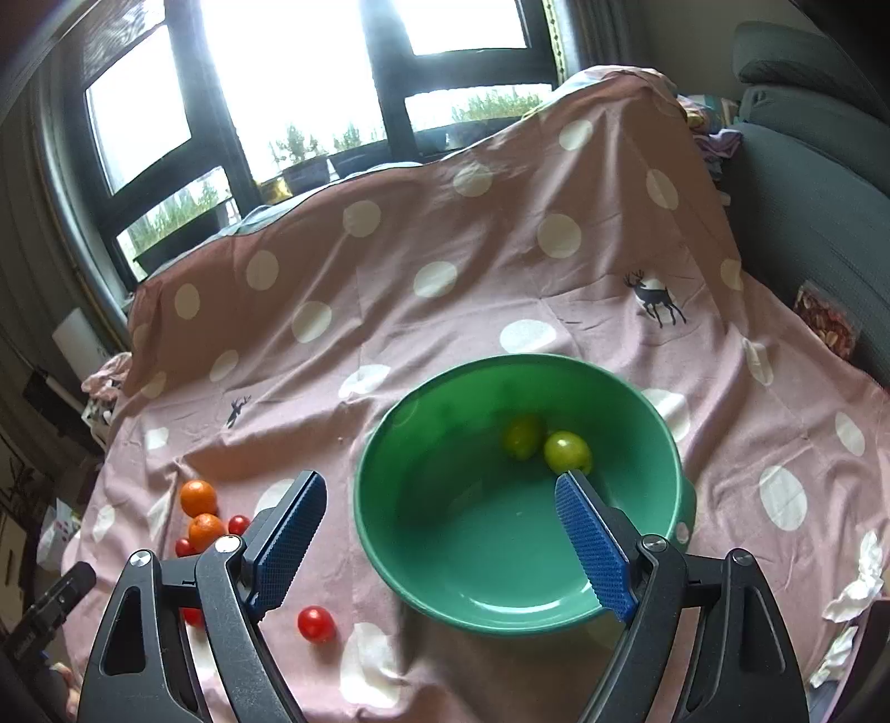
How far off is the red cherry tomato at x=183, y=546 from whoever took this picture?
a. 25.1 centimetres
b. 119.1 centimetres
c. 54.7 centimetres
a
